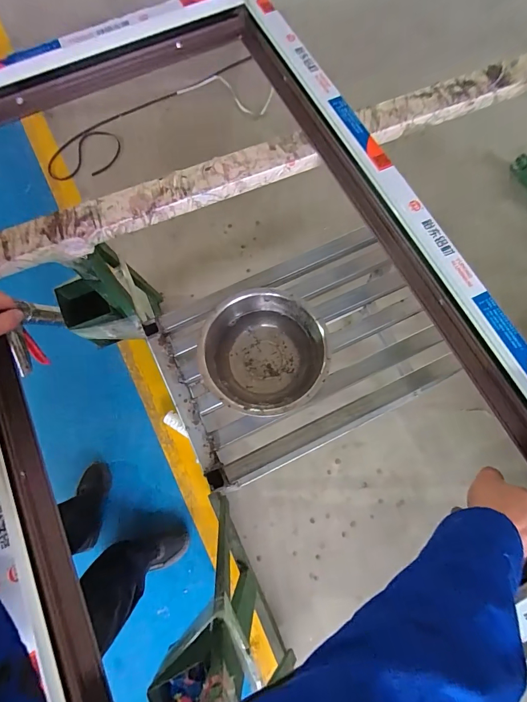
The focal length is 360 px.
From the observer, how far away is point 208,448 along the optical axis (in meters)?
0.57

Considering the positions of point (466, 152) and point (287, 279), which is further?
point (466, 152)

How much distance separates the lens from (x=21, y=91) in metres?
0.65

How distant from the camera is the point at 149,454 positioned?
1265mm

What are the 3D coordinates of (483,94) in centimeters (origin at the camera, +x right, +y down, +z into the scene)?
(41.2, -48.2, 67.8)

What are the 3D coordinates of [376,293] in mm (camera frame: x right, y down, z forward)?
(205, -105, 655)

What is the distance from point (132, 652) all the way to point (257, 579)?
40.8 centimetres

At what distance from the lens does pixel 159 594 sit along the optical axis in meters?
1.13

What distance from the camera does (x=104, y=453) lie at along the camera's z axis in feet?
4.17

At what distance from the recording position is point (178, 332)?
25.72 inches

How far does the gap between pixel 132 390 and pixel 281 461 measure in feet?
2.22

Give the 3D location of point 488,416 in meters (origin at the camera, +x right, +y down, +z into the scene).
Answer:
(0.765, 0.224, 1.231)

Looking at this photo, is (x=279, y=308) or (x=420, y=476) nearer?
(x=279, y=308)

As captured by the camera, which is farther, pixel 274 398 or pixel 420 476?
pixel 420 476

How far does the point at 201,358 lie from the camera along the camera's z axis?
21.47 inches

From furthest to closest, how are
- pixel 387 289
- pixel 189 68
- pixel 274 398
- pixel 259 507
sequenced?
pixel 189 68 > pixel 259 507 > pixel 387 289 > pixel 274 398

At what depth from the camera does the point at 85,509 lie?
3.639ft

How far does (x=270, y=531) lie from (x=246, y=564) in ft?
0.46

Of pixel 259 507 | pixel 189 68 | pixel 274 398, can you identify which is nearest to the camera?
pixel 274 398

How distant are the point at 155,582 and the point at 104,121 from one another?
6.512 feet

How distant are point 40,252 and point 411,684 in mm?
683

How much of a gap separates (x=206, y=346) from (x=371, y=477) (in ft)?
3.01

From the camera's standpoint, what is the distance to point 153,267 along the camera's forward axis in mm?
1471
